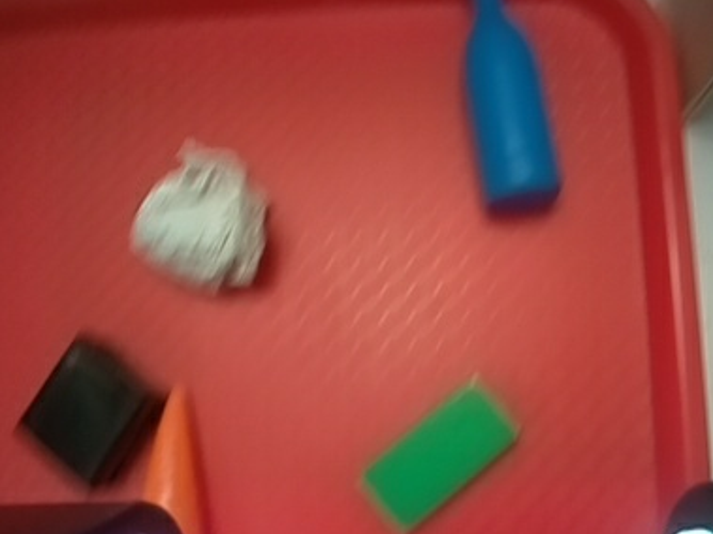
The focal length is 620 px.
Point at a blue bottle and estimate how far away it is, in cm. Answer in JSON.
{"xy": [518, 162], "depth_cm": 24.0}
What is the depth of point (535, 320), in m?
0.262
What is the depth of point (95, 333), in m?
0.272
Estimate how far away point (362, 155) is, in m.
0.276
